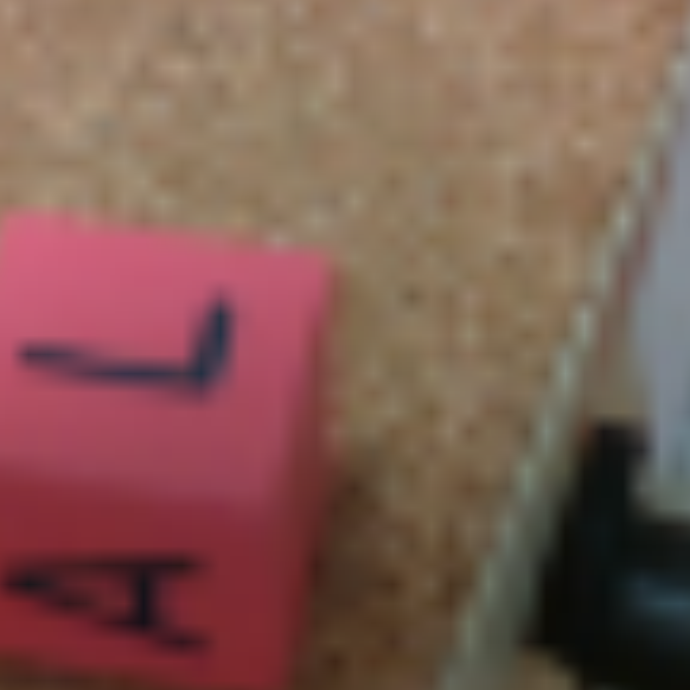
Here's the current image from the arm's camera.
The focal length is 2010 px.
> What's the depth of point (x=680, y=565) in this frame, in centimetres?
29.7 centimetres
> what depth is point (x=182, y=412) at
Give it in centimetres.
19.1 centimetres
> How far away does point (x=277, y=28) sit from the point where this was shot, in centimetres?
27.8 centimetres
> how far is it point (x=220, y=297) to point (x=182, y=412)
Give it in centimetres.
1.5 centimetres
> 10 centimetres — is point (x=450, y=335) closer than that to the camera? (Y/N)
N
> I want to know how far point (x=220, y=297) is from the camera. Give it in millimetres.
200 millimetres
